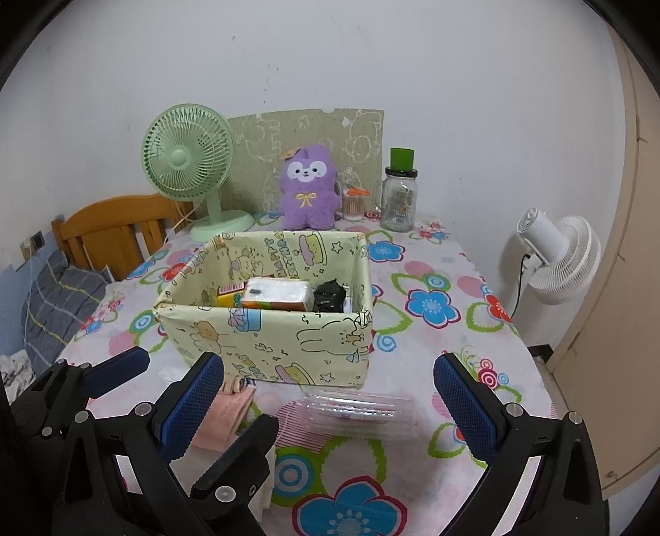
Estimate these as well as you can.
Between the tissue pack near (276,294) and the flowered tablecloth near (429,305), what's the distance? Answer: Approximately 23.5 centimetres.
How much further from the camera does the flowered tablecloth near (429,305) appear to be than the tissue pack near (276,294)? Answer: It's 14.6 centimetres farther away.
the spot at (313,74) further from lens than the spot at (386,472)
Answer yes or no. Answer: Yes.
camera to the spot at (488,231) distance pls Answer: I'd estimate 66.9 centimetres.
